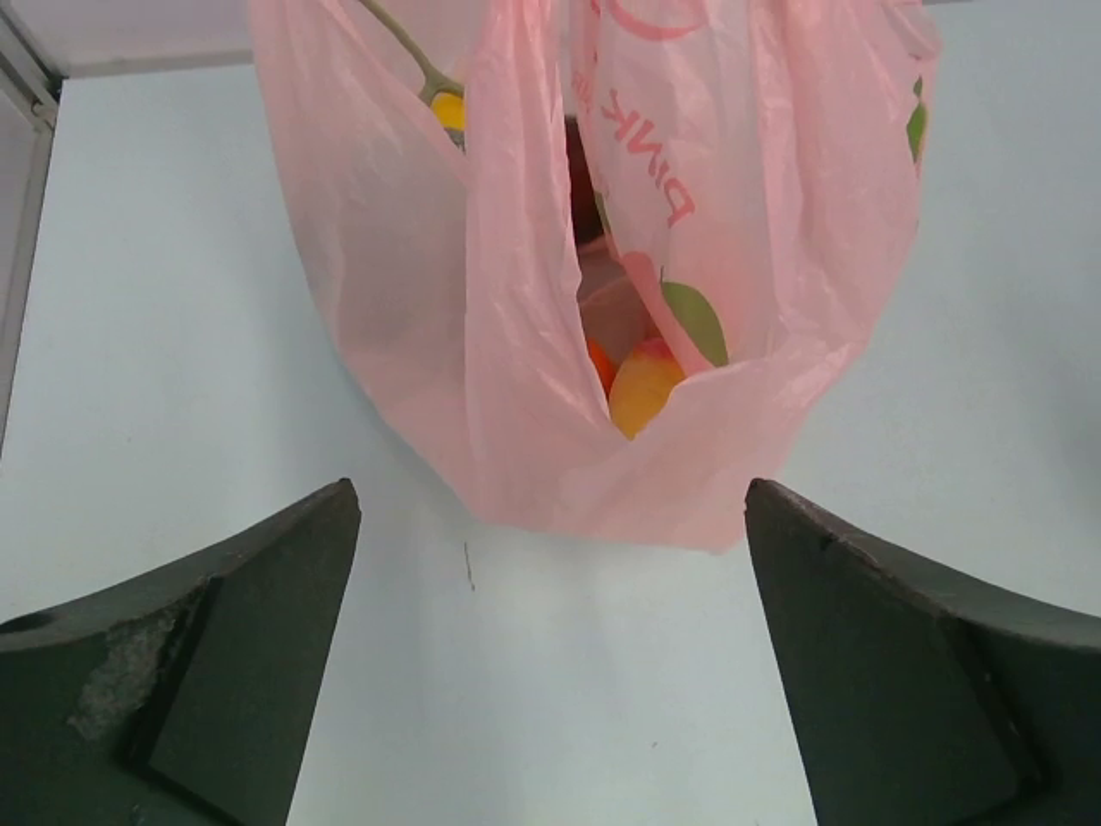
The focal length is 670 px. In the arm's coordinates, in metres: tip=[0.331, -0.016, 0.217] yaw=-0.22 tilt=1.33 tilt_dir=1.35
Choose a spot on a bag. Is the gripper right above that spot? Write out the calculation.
Bag: at (754, 128)
Going straight down, the gripper lands at: (545, 632)
Offset right in the image ≈ 0.043 m
Offset up in the image ≈ 0.067 m
Image right, in the arm's axes = (cos(yaw), sin(yaw)) = (cos(-0.22), sin(-0.22)) = (0.976, -0.218)
Image up, in the arm's axes = (-sin(yaw), cos(yaw)) = (0.218, 0.976)
Move = offset right × image right + offset up × image up = 0.043 × (0.976, -0.218) + 0.067 × (0.218, 0.976) = (0.057, 0.056) m
Goal = tip + move = (0.331, -0.016) + (0.057, 0.056) = (0.388, 0.040) m
Length of the move = √(0.057² + 0.056²) = 0.080 m
Lined up (within 0.02 m)? 0.080 ≥ 0.02, so no
